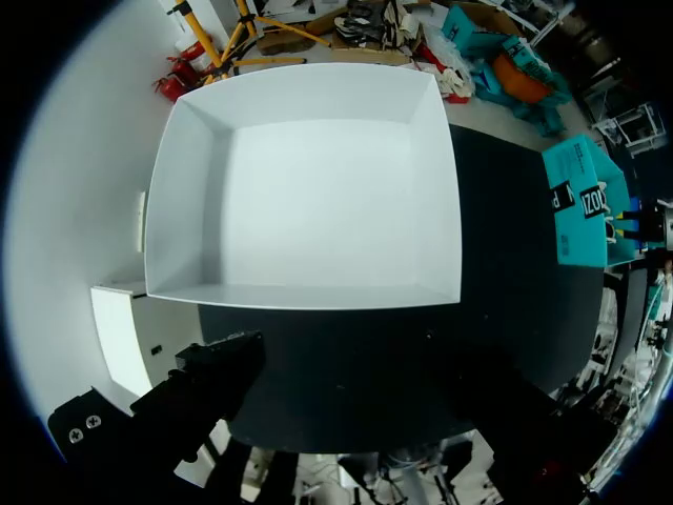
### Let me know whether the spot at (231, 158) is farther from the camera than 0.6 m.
no

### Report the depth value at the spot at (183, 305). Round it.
0.92 m

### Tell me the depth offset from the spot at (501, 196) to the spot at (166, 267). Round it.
-0.10 m

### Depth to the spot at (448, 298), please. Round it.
0.22 m

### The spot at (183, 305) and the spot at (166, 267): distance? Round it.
0.92 m

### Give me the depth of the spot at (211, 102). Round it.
0.25 m

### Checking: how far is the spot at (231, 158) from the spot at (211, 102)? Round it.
0.12 m

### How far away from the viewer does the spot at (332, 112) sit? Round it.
0.32 m

